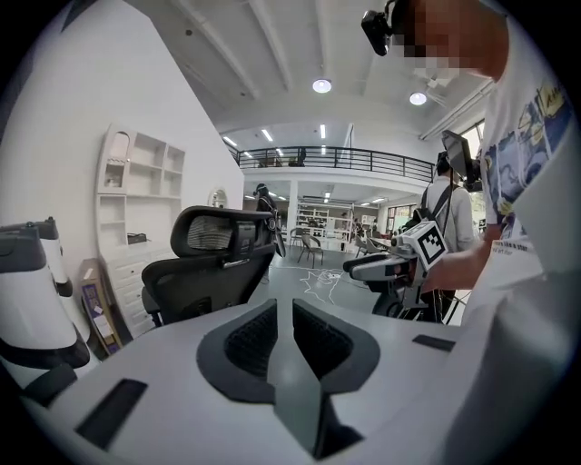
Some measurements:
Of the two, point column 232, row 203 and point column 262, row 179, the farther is point column 262, row 179.
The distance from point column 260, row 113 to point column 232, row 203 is 486 centimetres.
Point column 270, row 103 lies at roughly 444 centimetres from the camera.
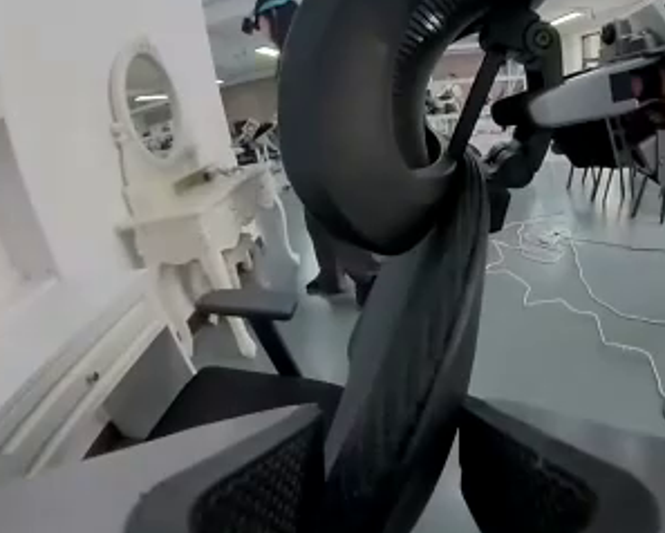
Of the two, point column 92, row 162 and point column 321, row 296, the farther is point column 321, row 296.
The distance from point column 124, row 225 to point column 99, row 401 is 102 centimetres.
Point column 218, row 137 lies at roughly 237 centimetres from the camera.
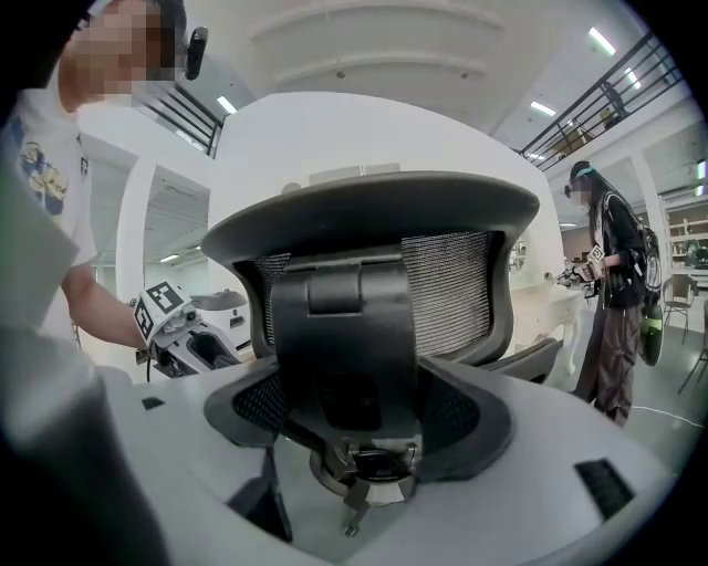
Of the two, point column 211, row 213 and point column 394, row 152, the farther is point column 211, row 213.
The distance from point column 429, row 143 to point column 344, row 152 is 79 centimetres.
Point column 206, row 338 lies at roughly 22 centimetres from the camera.
